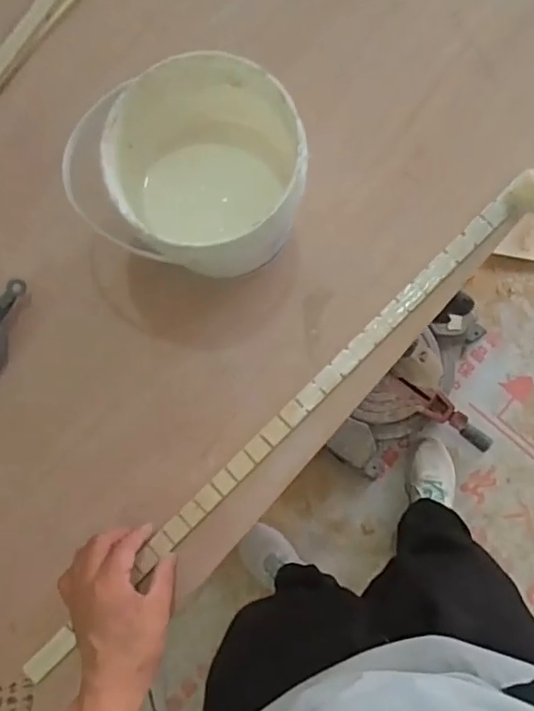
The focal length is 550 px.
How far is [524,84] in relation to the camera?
1.872 feet

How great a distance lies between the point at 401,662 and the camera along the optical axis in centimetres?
47.5

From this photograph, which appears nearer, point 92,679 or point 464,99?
point 92,679

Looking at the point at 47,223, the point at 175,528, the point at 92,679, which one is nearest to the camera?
the point at 92,679

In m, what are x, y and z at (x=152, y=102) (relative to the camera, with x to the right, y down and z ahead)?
(-0.094, -0.207, 0.452)

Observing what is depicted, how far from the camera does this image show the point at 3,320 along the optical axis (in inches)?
21.88

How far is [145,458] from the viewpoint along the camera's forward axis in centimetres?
54.8

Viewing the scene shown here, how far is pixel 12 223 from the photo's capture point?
59.1cm

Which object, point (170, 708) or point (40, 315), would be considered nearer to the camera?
point (40, 315)

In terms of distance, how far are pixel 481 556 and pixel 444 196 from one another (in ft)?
1.616

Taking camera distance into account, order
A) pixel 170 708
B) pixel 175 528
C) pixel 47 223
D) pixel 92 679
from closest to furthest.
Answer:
pixel 92 679 → pixel 175 528 → pixel 47 223 → pixel 170 708

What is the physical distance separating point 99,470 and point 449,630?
372mm

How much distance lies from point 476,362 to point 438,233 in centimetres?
77.4

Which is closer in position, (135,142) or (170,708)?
(135,142)

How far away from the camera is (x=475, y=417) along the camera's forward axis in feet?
4.066

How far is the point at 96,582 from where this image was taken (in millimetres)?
453

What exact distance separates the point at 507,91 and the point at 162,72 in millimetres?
360

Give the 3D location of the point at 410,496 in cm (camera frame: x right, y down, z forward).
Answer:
(31.5, 30.9, 121.3)

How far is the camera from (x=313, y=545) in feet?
4.007

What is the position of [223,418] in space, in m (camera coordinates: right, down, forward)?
(-0.043, 0.062, 0.544)

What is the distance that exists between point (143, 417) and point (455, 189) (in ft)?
1.282

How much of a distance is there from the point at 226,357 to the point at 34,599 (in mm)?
301

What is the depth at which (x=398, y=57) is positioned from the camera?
57.4 cm
